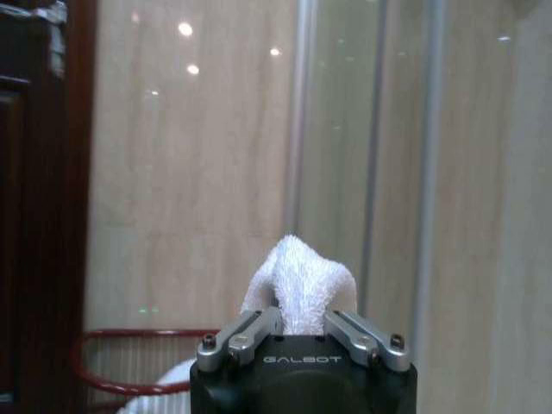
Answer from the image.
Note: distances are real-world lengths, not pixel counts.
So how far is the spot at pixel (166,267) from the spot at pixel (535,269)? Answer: about 114.7 cm
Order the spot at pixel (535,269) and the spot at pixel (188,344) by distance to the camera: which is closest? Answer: the spot at pixel (188,344)
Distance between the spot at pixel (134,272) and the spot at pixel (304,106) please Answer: about 55.1 cm
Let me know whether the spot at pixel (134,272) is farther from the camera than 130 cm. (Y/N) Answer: N
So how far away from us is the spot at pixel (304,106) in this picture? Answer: about 76.6 cm
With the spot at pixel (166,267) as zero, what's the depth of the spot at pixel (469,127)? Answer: about 21.2 cm
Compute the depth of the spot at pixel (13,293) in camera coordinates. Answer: about 72.0 cm
